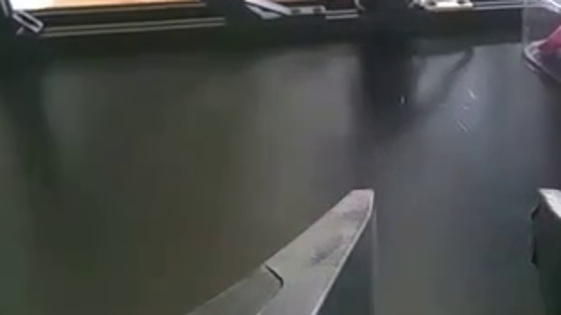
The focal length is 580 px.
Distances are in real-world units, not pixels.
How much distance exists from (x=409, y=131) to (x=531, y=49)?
15.7cm

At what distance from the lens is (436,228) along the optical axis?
0.335m

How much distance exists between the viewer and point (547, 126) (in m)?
0.406

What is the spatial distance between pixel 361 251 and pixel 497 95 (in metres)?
0.404

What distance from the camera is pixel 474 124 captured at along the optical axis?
41.8cm

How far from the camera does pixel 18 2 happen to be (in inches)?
22.50

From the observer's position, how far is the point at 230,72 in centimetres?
52.4

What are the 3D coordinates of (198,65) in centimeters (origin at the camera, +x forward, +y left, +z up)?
(53.9, 7.0, 8.3)

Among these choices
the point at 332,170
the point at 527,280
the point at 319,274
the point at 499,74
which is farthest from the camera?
the point at 499,74

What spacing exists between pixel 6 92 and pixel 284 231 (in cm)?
29.8

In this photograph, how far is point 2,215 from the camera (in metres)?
0.391

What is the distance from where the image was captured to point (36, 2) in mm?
605

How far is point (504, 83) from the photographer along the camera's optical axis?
464mm

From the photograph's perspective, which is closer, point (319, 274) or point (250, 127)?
point (319, 274)

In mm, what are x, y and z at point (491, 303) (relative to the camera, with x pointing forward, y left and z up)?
(285, -107, -75)

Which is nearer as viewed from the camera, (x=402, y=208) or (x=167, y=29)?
(x=402, y=208)

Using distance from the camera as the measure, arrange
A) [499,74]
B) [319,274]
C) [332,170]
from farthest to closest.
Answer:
[499,74] > [332,170] > [319,274]

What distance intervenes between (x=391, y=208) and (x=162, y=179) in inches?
5.94

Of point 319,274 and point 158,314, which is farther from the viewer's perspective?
point 158,314

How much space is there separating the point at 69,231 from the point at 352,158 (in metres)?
0.176

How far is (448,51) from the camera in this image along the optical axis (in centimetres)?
52.3

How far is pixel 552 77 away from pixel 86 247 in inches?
14.31

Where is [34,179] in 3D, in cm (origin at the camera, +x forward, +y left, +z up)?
(41.8, 15.4, -1.3)
